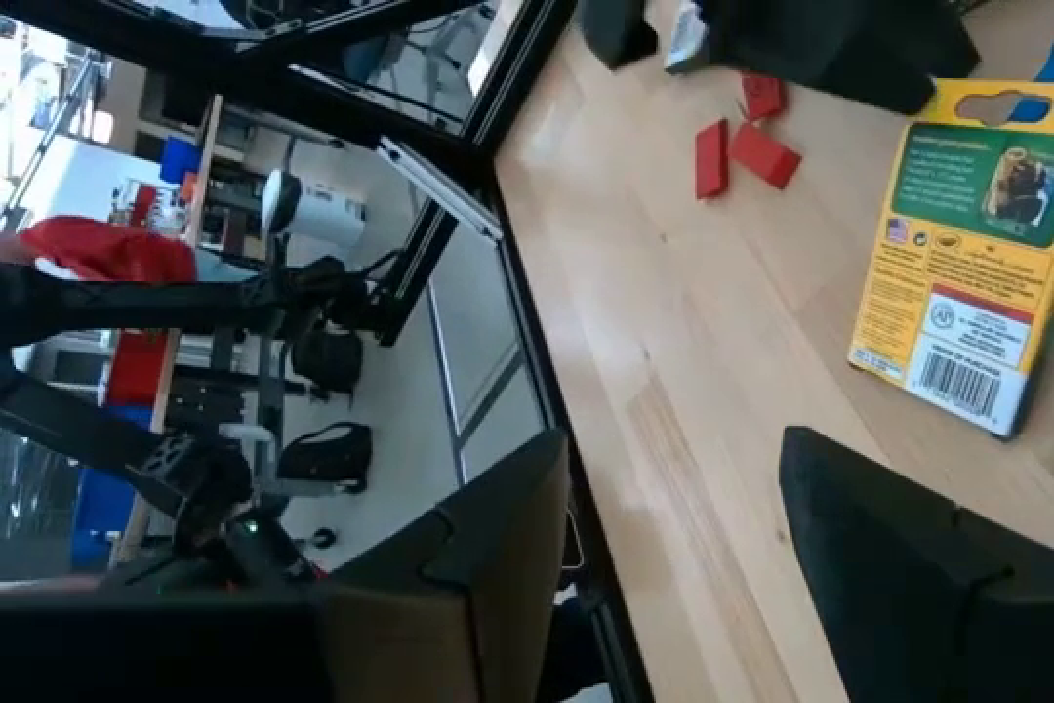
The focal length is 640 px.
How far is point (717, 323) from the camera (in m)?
0.356
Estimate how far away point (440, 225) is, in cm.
71.5
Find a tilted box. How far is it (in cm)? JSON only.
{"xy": [986, 254], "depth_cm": 21.7}
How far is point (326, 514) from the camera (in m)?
3.842
